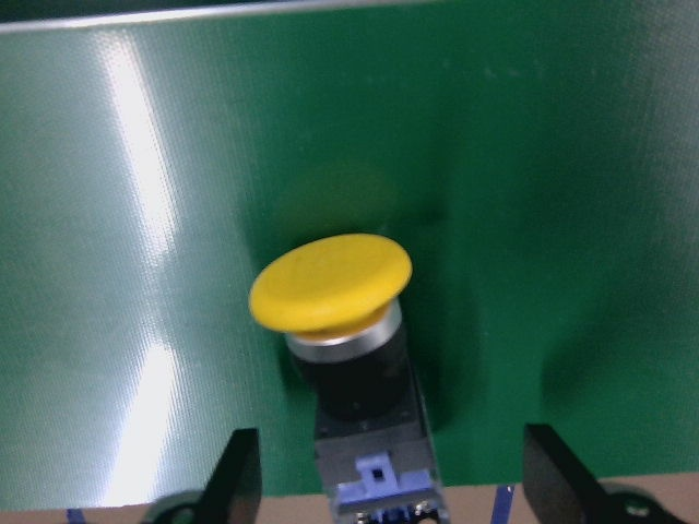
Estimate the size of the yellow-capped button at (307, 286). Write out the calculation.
True size ≈ 3.7 cm
Edges: (251, 291), (409, 278)
Size in the image = √((409 − 251)² + (291 − 278)²) = 159 px
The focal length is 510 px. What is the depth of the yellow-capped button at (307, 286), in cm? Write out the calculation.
Depth = focal length × true size ÷ size in the image = 510 × 3.7 ÷ 159 = 11.9 cm
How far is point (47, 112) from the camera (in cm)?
11.8
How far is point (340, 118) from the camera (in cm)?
11.9
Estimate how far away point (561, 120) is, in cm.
11.9
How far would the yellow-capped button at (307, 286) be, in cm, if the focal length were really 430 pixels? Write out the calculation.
Depth = focal length × true size ÷ size in the image = 430 × 3.7 ÷ 159 = 10.0 cm
